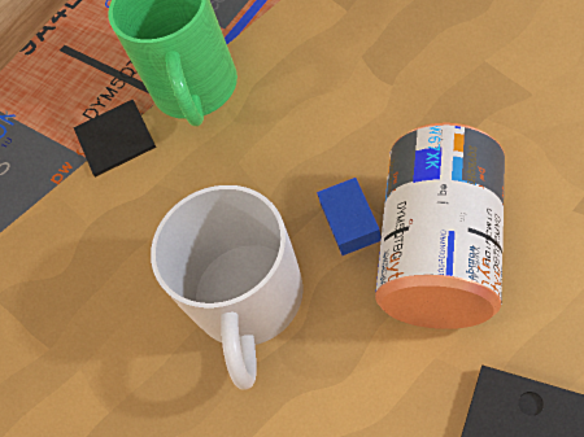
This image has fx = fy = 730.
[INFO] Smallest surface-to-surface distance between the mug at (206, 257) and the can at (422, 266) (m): 0.05
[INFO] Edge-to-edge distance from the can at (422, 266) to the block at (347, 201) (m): 0.01
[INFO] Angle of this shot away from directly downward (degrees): 32
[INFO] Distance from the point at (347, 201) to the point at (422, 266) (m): 0.11
